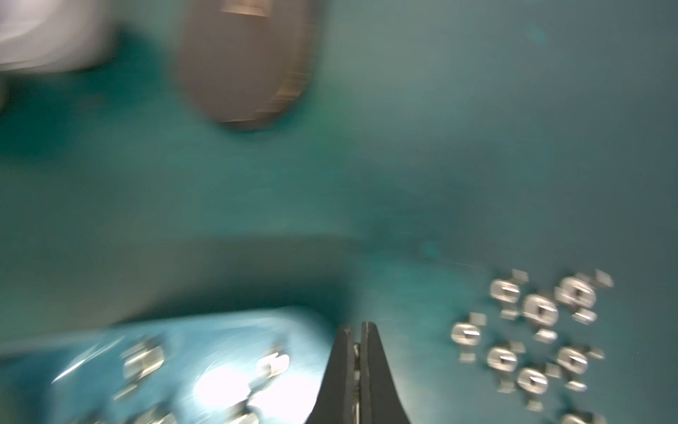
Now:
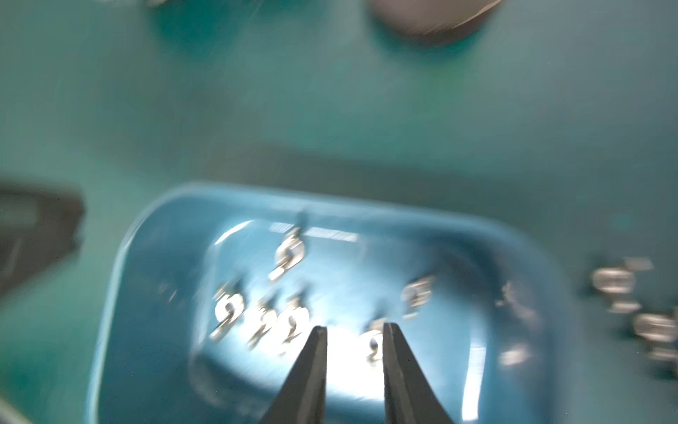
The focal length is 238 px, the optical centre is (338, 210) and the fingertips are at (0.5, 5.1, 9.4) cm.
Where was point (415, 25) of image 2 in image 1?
[231, 119]
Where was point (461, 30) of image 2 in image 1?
[283, 110]
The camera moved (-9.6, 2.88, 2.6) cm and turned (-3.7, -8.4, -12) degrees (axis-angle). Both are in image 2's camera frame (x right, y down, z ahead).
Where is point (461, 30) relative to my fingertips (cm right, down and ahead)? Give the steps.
Match in image 1: (283, 110)
Lens distortion: small
Corrected for the turn = (283, 110) rotated by (3.7, 8.4, 12) degrees = (341, 87)
Disparity in x = 341 - 461 = -120 px
Pixels from centre = 341 - 338 = 3 px
Depth = (focal length × move right - pixels from centre × move ahead) / disparity = (238 × (-9.6) - 3 × 2.6) / (-120) = (-2284.8 - 7.8) / (-120) = -2292.6 / (-120) = 19.1 cm
Right of the camera ≈ 9.9 cm
Down from the camera ≈ -13.5 cm
Offset = (right, down, depth) - fingertips = (9.9, -13.5, 19.1) - (0.5, 5.1, 9.4) = (9.4, -18.6, 9.7) cm
If I closed now, would that point be between the fingertips? no
